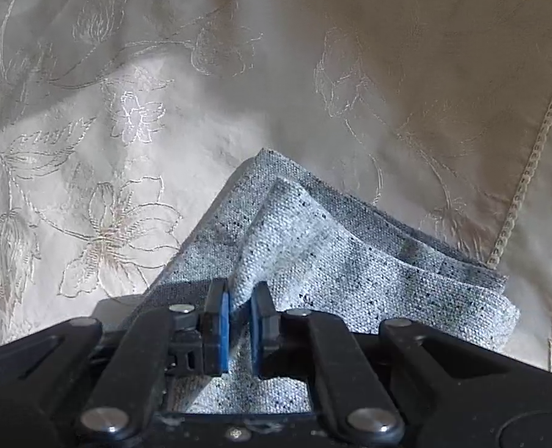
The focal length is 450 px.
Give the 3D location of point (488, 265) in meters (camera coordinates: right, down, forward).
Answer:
(0.091, 0.019, 0.182)

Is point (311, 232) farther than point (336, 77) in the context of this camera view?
No

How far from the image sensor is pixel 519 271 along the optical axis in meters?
0.18

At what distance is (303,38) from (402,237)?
12.7 cm

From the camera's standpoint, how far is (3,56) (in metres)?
0.31

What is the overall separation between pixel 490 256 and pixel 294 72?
5.50 inches

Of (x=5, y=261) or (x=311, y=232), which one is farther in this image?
(x=5, y=261)

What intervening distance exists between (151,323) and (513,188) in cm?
16.8

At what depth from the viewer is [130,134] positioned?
0.816ft

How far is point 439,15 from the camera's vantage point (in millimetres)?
215

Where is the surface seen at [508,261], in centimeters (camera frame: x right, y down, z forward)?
(10.1, 1.8, 17.9)

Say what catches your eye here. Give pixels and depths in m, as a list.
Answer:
- pants (320, 260): 0.170 m

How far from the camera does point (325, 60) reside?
0.24 m

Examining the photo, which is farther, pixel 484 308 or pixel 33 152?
pixel 33 152

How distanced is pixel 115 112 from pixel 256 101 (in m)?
0.09

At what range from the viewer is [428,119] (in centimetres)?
21.1

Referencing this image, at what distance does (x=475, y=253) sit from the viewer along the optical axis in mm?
185

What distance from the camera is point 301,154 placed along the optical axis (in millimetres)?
222
